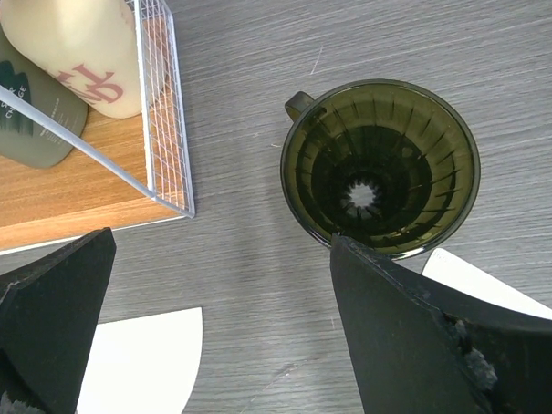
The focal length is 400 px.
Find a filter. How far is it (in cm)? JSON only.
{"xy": [381, 158], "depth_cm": 27.1}
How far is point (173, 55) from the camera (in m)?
0.360
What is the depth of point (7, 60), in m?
0.266
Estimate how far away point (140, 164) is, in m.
0.337
